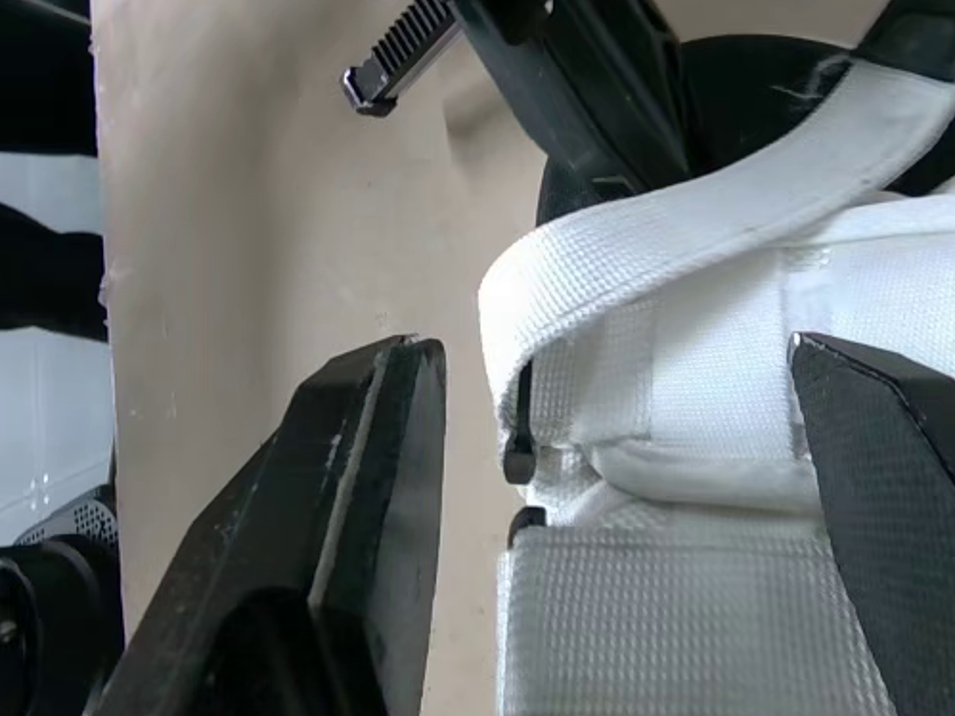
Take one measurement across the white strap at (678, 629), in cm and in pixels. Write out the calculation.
Real span ≈ 4.5 cm
Endpoints: (501, 625), (862, 634)
Span in pixels = √((862 - 501)² + (634 - 625)²) = 361 px
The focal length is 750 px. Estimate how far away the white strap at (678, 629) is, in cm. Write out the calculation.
Depth = focal length × real span / span in pixels = 750 × 4.5 / 361 = 9.3 cm
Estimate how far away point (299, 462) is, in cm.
6.7
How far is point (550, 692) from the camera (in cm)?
9.2
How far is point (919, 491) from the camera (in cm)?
7.1
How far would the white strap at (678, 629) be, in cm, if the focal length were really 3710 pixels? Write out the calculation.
Depth = focal length × real span / span in pixels = 3710 × 4.5 / 361 = 46.2 cm
